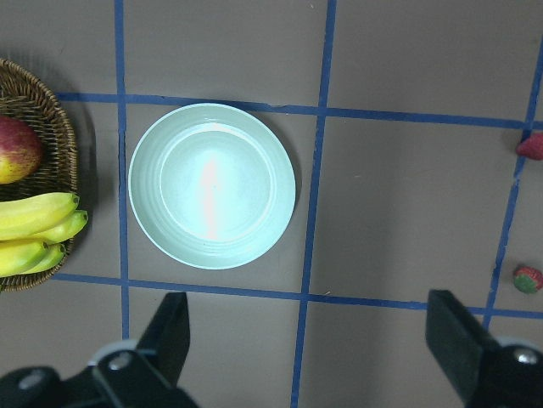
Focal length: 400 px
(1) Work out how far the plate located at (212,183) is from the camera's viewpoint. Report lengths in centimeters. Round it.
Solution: Around 48 centimetres.
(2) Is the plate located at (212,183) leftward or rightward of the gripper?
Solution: From what I can see, left.
